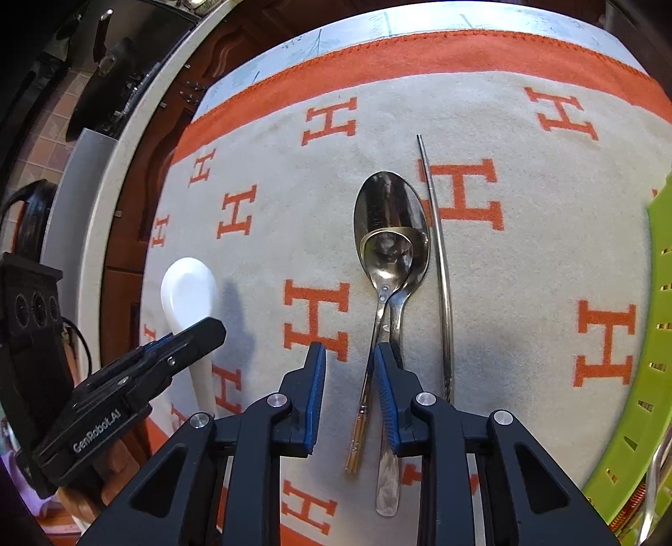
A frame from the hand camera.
Distance of pixel (299, 308) relative to pixel (413, 350) (centimeters)? Just the number. Answer: 7.4
How far is pixel (339, 199) from me, looking through this camera (centimeters)? Just the number. Answer: 15.6
Which of pixel (413, 350) and pixel (299, 308) is the camera farther from? Answer: pixel (299, 308)
How much farther into the scene does pixel (471, 102) lie than pixel (416, 408) (centimeters)? Just the number. Answer: 4.9
Say the depth of pixel (325, 458). Report lengths in centimeters. Just the number. Answer: 14.0
how far pixel (471, 102) from pixel (325, 458)
Report lengths in centimeters. Just the number. Answer: 25.2
Estimate the distance from the camera to pixel (208, 284). Report lengths in centimeters. Just the number. Answer: 14.3
Estimate, in the real 3D scene, the distance from pixel (339, 199) to pixel (416, 408). Report lengths in centimeters. Just the number. Answer: 12.8
